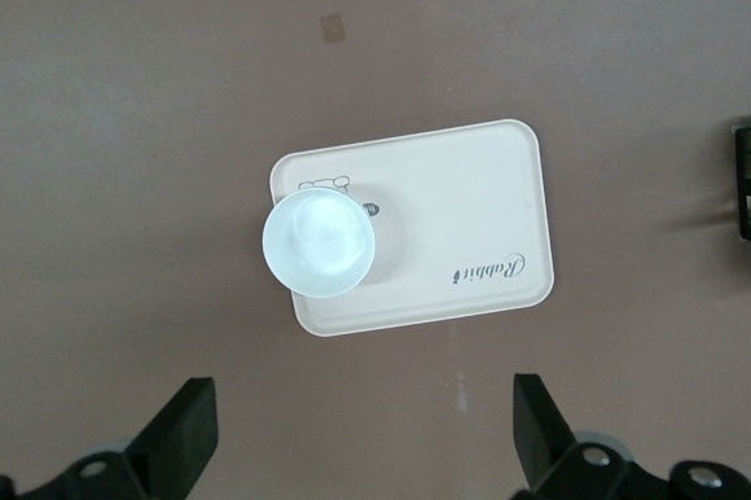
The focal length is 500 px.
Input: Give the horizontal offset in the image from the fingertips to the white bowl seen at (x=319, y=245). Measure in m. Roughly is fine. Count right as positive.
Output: -0.08
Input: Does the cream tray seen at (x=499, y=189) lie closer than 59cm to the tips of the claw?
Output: yes
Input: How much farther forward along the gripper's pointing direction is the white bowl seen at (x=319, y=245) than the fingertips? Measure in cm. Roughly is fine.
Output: 41
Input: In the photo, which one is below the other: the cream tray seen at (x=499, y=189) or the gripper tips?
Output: the gripper tips
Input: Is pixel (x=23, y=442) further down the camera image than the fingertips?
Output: yes
